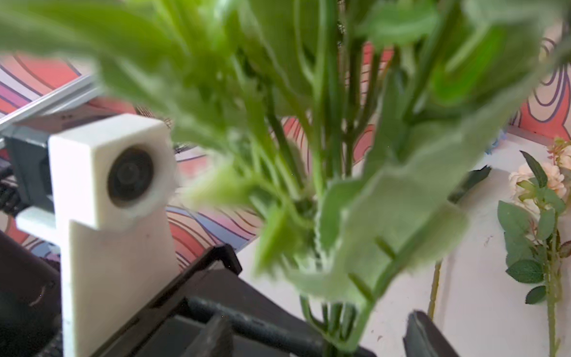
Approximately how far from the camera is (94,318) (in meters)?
0.135

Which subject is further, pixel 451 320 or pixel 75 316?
pixel 451 320

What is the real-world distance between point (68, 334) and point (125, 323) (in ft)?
0.068

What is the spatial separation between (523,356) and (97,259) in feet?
1.375

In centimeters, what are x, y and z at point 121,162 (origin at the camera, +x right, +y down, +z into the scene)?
(-5.4, -0.6, 11.5)

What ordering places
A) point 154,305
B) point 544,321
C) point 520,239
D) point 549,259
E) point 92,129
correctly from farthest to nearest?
1. point 520,239
2. point 549,259
3. point 544,321
4. point 154,305
5. point 92,129

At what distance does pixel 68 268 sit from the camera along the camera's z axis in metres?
0.121

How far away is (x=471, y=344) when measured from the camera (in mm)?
376

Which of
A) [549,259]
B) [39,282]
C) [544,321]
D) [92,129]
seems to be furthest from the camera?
[549,259]

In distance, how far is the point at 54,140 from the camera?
0.343ft

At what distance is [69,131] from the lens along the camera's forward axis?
0.111m

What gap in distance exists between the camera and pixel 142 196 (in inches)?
4.98

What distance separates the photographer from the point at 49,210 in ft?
0.393

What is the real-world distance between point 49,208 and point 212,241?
0.620 meters

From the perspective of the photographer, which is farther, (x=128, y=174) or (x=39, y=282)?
(x=39, y=282)

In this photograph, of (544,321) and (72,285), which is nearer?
(72,285)

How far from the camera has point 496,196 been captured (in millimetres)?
489

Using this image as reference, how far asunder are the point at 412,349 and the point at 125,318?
0.116 m

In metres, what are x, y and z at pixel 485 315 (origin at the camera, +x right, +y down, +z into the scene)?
(0.244, 0.155, 0.388)

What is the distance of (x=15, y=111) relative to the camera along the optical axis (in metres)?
0.510

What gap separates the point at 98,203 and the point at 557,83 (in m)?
0.638

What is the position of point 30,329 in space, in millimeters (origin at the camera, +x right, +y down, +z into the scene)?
(-117, 65, 172)

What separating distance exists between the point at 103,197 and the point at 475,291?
44.8 cm
